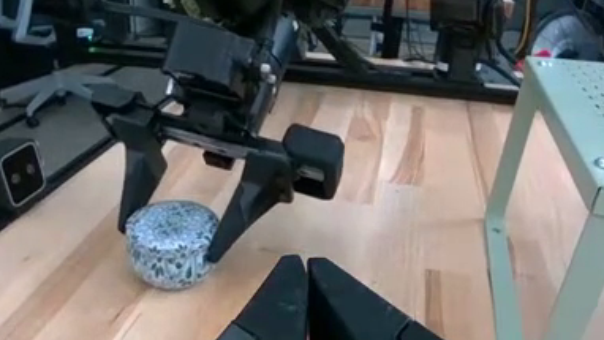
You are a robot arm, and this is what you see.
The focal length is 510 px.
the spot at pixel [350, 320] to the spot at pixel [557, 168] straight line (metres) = 0.532
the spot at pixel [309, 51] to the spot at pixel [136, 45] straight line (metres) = 0.289
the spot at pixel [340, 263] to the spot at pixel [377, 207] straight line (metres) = 0.092
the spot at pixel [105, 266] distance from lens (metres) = 0.355
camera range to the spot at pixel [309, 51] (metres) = 0.812
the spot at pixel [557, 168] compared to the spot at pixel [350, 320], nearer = spot at pixel [350, 320]
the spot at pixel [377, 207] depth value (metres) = 0.455
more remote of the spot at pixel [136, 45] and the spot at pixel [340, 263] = spot at pixel [136, 45]
